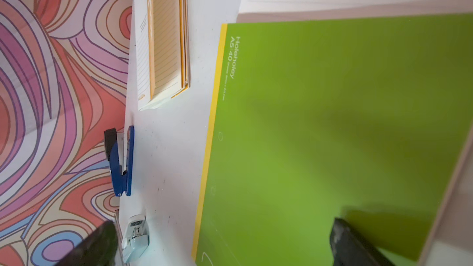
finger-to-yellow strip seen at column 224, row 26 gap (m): 0.16
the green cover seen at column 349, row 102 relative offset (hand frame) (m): right: 0.06; up: 0.04; forward: 0.03
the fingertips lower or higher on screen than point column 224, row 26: lower
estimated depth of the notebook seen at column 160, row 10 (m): 0.33
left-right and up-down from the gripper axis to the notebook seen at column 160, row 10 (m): left: 0.10; up: 0.06
